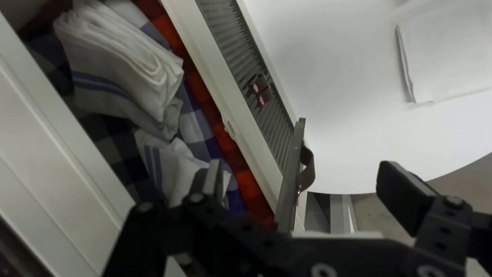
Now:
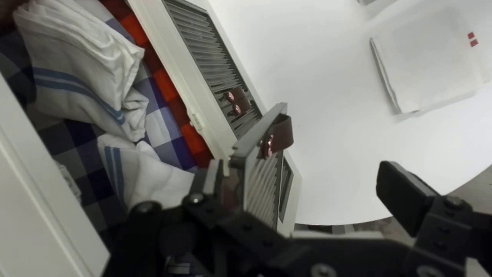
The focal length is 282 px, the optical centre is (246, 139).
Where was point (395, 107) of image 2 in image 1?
[410, 96]
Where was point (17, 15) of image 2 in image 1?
[58, 28]
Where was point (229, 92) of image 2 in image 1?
[253, 84]
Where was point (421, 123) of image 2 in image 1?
[432, 112]
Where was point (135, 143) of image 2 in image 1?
[170, 140]
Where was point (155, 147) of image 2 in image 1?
[188, 144]
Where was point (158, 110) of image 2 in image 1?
[192, 112]
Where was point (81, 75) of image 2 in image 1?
[122, 83]
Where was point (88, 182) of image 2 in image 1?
[123, 168]
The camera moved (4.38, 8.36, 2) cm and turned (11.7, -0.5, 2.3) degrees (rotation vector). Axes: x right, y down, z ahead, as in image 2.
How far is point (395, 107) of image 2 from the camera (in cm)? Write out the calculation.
Match in image 1: (410, 96)
Lens distortion: small
Corrected for the turn = (410, 96) rotated by (-11.7, 0.5, -2.3) degrees = (411, 147)
Disparity in y = 147 - 107 = 40 px
Pixels from centre = 147 - 139 = 8 px
Depth = (focal length × move down - pixels from centre × move ahead) / disparity = (282 × 8.36 - 8 × 2) / 40 = (2357.52 - 16) / 40 = 2341.52 / 40 = 58.5 cm
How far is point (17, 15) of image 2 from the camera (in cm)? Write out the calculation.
Match in image 1: (58, 28)
Lens distortion: small
Corrected for the turn = (58, 28) rotated by (-11.7, 0.5, -2.3) degrees = (68, 98)
Disparity in y = 98 - 15 = 83 px
Pixels from centre = 98 - 139 = -41 px
Depth = (focal length × move down - pixels from centre × move ahead) / disparity = (282 × 8.36 - (-41) × 2) / 83 = (2357.52 - (-82)) / 83 = 2439.52 / 83 = 29.4 cm
